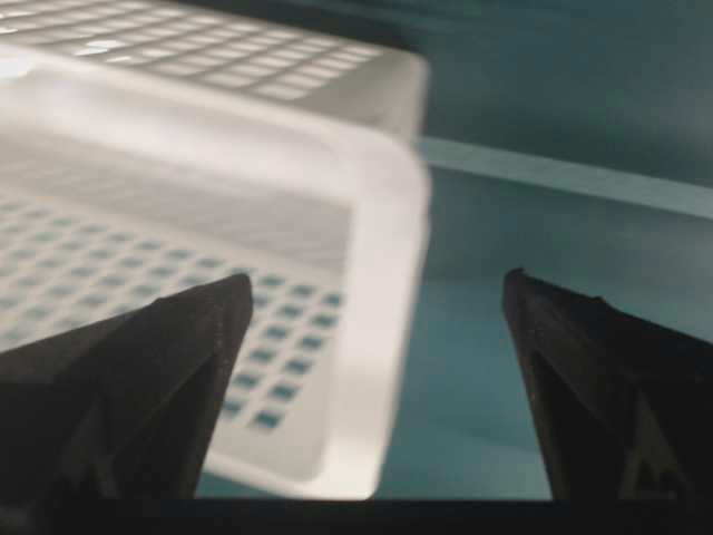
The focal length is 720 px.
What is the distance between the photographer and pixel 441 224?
31.6 centimetres

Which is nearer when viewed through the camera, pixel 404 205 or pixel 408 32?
pixel 404 205

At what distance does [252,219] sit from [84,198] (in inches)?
3.69

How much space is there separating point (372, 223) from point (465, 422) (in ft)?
0.68

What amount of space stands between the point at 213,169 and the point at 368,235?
165 millimetres

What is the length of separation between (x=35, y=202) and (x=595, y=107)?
0.899 feet

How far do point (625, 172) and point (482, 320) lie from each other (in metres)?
0.09

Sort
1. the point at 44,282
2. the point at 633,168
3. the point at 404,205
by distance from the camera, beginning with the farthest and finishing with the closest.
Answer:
the point at 44,282, the point at 633,168, the point at 404,205

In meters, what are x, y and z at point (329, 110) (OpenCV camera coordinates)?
(-0.006, -0.043, 0.187)

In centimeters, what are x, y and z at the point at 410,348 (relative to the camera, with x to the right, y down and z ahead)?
(2.9, 3.4, 35.4)

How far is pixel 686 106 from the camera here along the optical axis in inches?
10.30

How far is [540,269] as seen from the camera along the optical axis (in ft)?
1.02

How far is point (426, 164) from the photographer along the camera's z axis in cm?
30.5

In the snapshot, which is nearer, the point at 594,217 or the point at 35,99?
the point at 594,217

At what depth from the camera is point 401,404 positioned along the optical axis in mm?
373

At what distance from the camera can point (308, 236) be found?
33.7 cm

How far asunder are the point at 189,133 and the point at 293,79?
0.13 meters

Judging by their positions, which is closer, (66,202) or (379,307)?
(379,307)

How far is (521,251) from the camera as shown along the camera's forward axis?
31.1cm

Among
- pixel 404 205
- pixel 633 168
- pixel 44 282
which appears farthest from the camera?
pixel 44 282

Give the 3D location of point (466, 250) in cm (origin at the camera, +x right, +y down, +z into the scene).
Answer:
(5.0, -1.2, 31.9)

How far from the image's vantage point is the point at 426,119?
295 millimetres

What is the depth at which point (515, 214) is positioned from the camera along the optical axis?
11.94 inches
